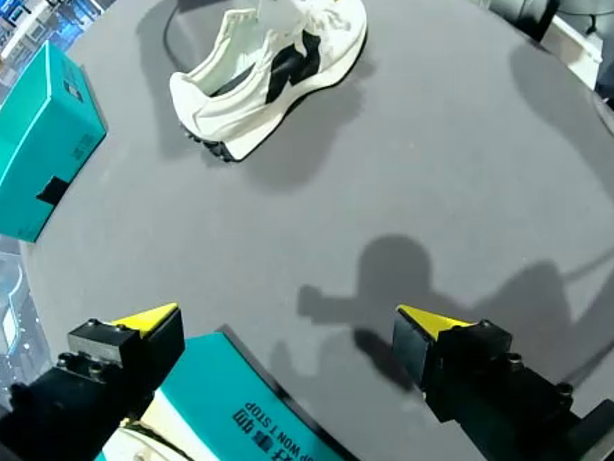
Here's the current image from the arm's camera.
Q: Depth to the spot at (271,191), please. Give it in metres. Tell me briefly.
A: In camera coordinates, the spot at (271,191) has a depth of 0.325 m.
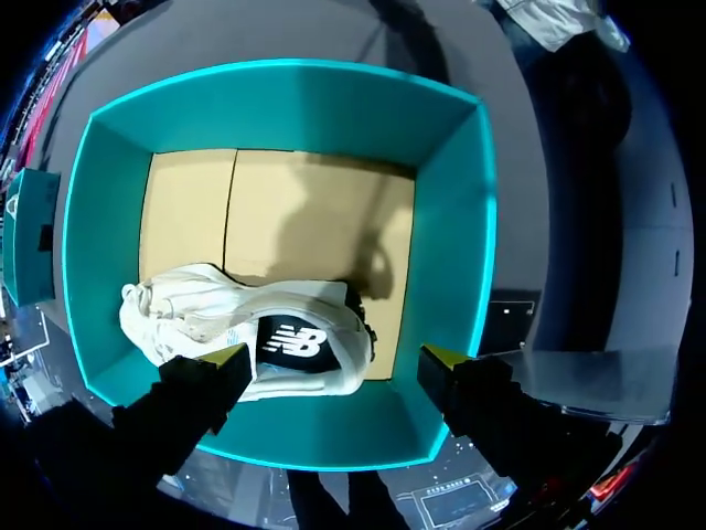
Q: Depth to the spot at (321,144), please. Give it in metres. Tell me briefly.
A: In camera coordinates, the spot at (321,144) has a depth of 0.223 m.
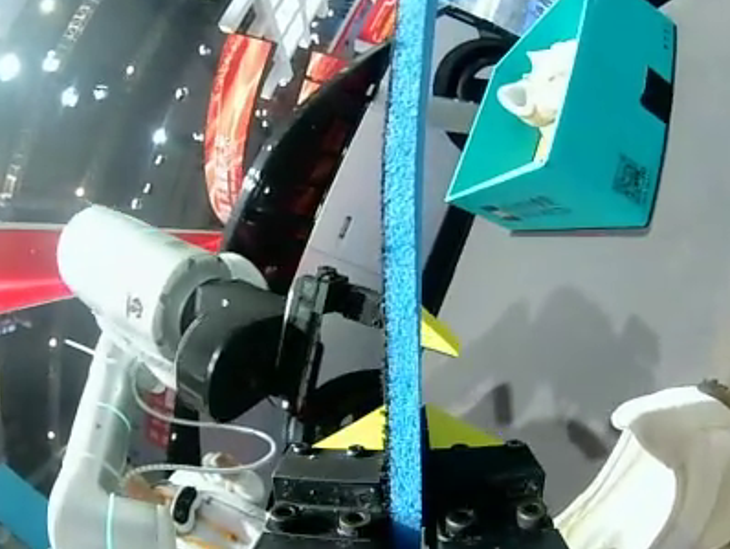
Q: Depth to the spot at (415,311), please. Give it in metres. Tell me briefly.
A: In camera coordinates, the spot at (415,311) has a depth of 0.070 m.
